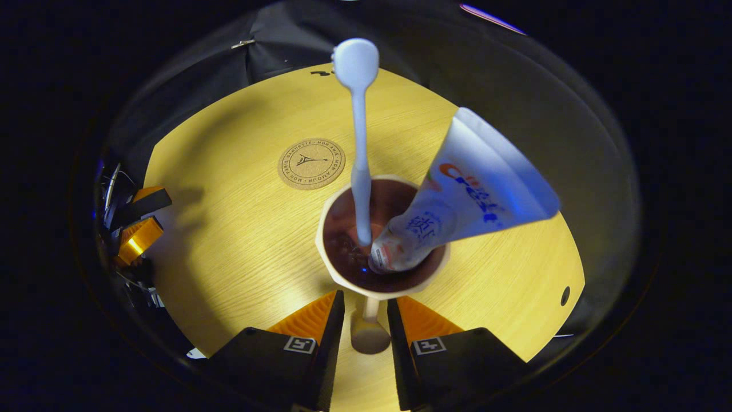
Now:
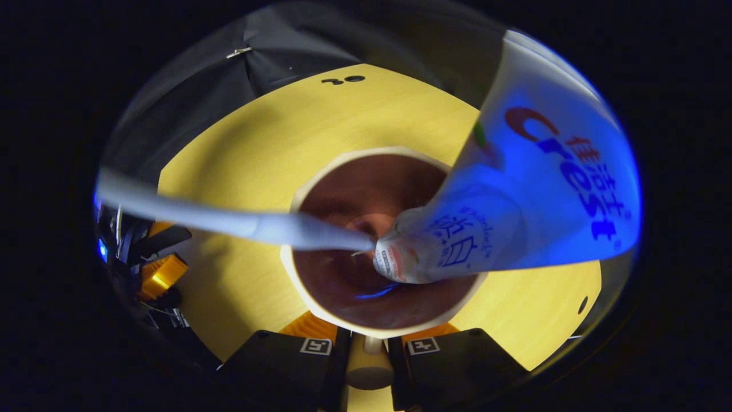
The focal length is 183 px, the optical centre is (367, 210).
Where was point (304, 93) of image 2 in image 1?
[294, 83]
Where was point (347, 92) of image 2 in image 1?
[332, 83]
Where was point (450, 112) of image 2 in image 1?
[422, 101]
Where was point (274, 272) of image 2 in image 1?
[244, 228]
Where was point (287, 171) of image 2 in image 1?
[269, 145]
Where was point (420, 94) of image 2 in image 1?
[397, 87]
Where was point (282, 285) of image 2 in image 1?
[249, 240]
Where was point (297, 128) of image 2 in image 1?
[283, 112]
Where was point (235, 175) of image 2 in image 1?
[223, 150]
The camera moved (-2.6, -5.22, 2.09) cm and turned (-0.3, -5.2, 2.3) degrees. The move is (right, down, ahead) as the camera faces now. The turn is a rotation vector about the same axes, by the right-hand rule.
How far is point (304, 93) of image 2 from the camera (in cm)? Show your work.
Same point in image 1: (294, 83)
Lens distortion: too large to triangulate
Depth ≈ 34.4 cm
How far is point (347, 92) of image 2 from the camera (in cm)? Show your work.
Same point in image 1: (332, 83)
Lens distortion: too large to triangulate
Depth ≈ 32.3 cm
